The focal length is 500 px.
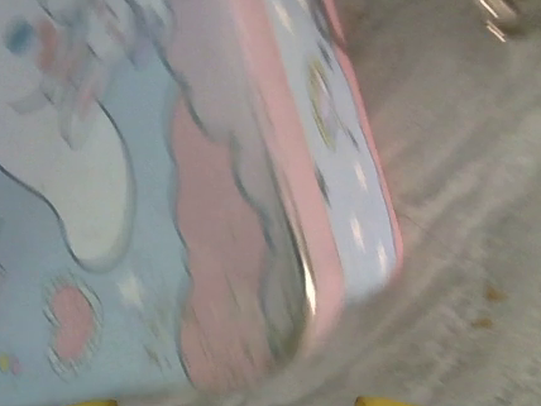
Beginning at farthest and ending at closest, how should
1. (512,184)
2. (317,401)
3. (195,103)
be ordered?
(317,401) → (512,184) → (195,103)

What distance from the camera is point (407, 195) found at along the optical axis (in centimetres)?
13.6

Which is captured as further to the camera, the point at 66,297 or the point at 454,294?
the point at 454,294

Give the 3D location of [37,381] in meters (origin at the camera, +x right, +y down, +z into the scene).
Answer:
(-0.048, 0.036, 0.095)

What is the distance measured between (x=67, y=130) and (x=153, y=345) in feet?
0.139

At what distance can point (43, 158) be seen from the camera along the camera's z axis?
0.305 feet

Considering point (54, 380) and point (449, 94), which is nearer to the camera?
point (54, 380)

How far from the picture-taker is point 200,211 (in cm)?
7.9

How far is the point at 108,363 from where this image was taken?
0.284 feet

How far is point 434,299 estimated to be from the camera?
5.23 inches

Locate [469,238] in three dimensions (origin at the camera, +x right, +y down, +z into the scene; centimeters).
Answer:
(5.0, 0.9, 12.9)

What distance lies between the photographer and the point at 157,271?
0.082m

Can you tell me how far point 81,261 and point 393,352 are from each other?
90 mm

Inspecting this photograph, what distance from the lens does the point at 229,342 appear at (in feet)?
0.252

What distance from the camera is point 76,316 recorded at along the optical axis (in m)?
0.090

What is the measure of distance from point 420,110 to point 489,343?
0.062 meters

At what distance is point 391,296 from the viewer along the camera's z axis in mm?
138

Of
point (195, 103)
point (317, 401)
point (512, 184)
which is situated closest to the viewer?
point (195, 103)

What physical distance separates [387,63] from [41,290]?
4.09 inches

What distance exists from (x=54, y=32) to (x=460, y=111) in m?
0.096

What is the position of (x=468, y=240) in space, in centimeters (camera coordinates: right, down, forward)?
(5.0, 1.0, 12.9)

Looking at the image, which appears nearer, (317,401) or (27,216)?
(27,216)

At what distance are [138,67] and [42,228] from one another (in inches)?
1.46
